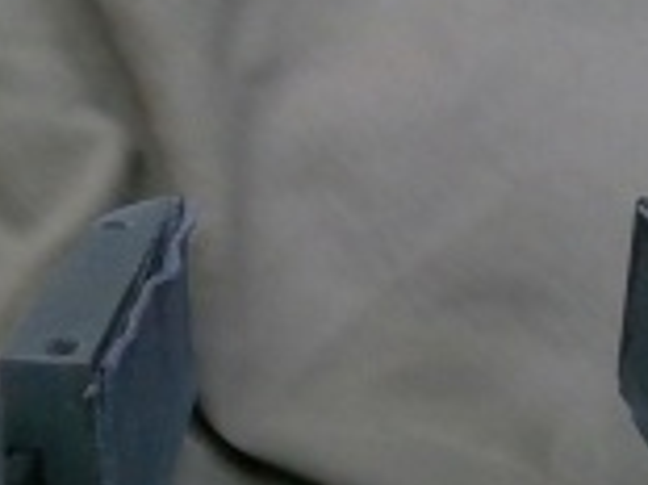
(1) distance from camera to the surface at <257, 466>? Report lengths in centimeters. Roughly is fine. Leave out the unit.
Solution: 12
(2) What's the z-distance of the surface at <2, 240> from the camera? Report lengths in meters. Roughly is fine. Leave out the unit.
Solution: 0.13
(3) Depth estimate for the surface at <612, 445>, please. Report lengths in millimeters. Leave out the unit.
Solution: 126
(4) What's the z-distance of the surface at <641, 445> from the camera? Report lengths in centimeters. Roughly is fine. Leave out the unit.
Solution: 13
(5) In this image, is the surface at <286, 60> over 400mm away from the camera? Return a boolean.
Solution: false
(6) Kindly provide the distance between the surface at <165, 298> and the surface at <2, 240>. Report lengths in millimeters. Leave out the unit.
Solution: 51
